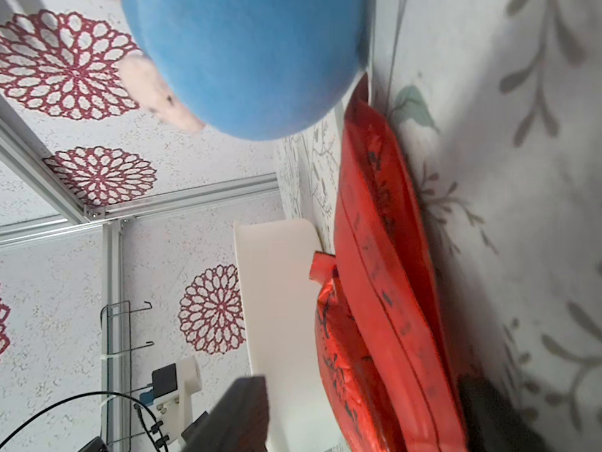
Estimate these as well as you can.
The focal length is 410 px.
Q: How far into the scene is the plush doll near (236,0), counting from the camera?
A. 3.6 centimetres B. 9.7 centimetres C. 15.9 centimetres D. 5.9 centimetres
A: B
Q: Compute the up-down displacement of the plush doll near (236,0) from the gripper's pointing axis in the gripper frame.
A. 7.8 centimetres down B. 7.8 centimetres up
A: B
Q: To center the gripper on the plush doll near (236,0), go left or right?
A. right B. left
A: B
